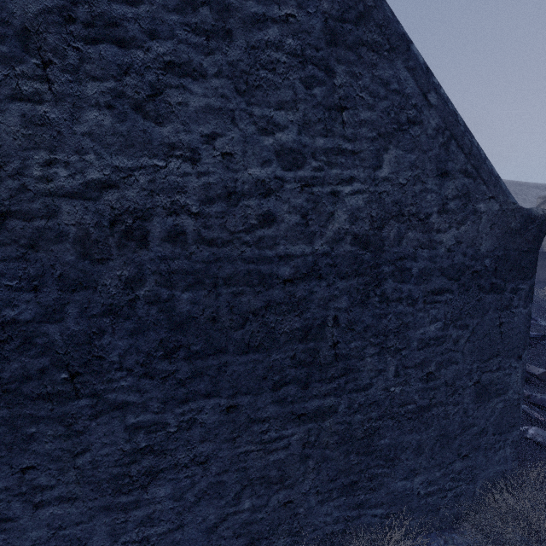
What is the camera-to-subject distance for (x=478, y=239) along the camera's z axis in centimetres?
260

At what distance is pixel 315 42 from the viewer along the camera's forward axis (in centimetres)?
197

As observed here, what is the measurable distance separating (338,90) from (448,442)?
3398 mm

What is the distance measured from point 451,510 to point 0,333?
13.9ft

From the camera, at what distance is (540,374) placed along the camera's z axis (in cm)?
487

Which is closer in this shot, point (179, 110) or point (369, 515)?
point (179, 110)

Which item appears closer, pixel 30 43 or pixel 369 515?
pixel 30 43

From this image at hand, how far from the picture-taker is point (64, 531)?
187cm

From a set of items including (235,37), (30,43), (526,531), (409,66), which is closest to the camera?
(30,43)

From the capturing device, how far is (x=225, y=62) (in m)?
1.82

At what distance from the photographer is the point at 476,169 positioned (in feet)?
8.21

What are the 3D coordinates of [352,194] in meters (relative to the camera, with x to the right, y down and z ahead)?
(0.64, -0.63, 2.19)

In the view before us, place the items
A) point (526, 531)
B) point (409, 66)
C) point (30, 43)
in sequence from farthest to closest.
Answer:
point (526, 531) → point (409, 66) → point (30, 43)

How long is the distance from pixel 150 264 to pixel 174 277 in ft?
0.58

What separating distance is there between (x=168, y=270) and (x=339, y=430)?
1992 millimetres

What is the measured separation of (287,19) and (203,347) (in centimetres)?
240

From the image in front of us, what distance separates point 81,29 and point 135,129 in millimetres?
584

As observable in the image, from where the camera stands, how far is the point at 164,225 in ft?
6.02

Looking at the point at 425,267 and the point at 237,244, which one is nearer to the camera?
the point at 237,244

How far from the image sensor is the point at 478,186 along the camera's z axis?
2.53m

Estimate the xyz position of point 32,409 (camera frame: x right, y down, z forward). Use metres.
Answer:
(-1.53, 0.87, 1.74)

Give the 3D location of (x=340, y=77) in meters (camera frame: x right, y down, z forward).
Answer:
(0.51, -1.47, 2.05)

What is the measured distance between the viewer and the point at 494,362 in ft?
9.31
